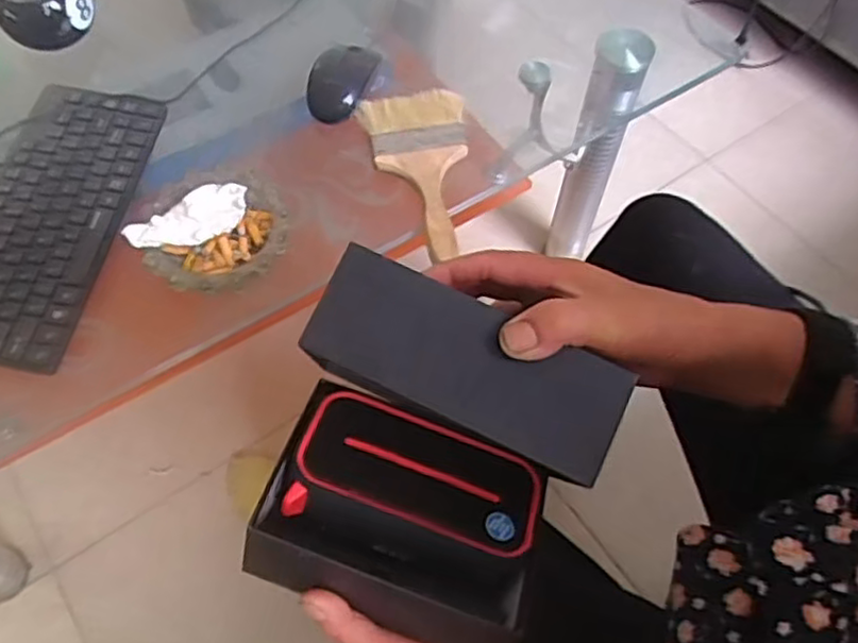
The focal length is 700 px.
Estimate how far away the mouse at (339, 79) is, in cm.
72.7
